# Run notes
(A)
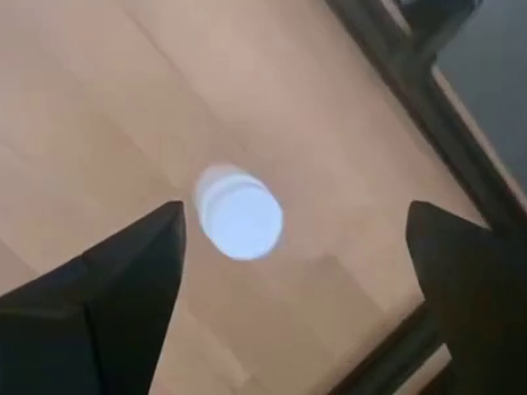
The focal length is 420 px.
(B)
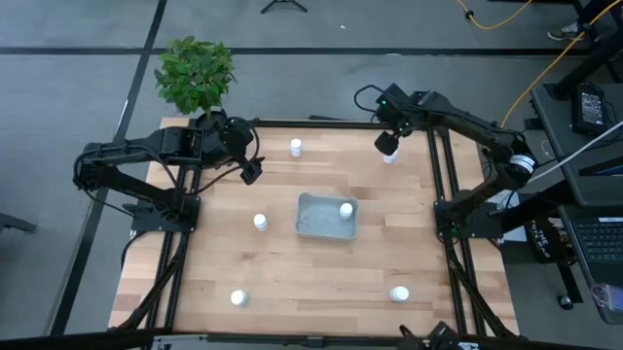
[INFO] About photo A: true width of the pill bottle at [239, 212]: 39 millimeters.
